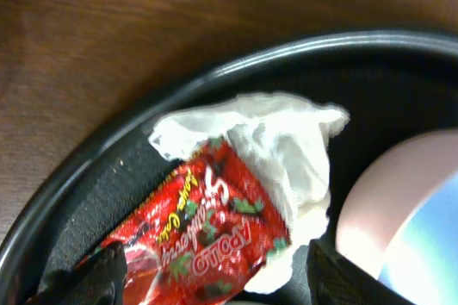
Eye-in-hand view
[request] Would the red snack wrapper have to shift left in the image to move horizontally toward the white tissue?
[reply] no
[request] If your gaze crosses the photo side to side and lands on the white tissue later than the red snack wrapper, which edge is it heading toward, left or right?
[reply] right
